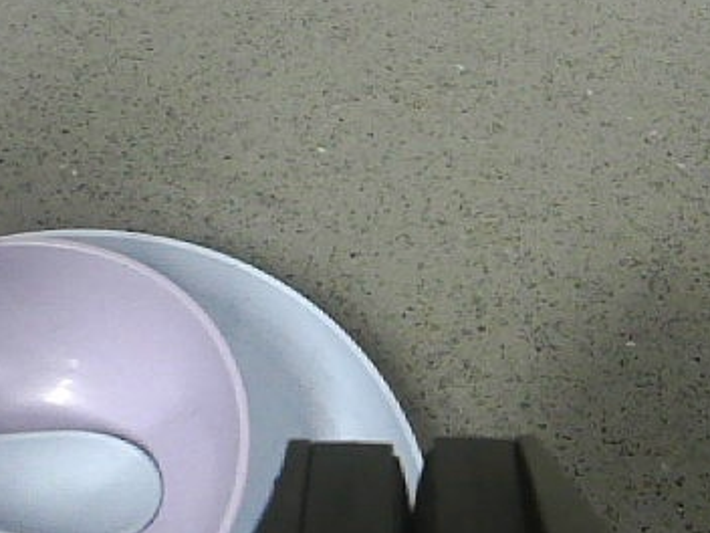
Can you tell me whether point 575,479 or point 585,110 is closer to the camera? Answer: point 575,479
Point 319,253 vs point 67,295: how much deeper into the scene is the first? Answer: 2.9 in
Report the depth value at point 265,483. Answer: 12.8 in
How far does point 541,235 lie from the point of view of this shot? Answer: 15.7 in
